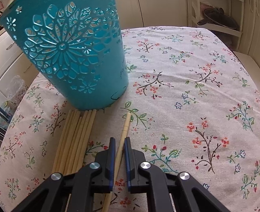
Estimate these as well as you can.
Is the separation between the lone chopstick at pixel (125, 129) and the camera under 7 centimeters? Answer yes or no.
no
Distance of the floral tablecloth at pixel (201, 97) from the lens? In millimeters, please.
I'd say 143 millimeters.
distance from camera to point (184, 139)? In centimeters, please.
It's 11.7 centimeters away.
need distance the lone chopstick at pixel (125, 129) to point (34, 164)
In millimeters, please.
Best guess: 139 millimeters.
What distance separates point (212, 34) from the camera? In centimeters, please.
Looks like 24.1 centimeters.
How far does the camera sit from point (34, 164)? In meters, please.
Around 0.121 meters.
